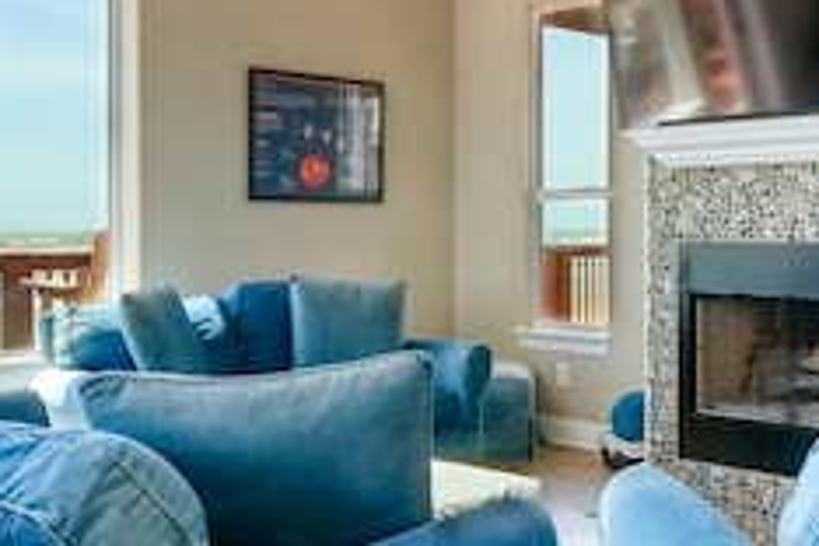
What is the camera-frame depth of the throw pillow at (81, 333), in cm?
436.3
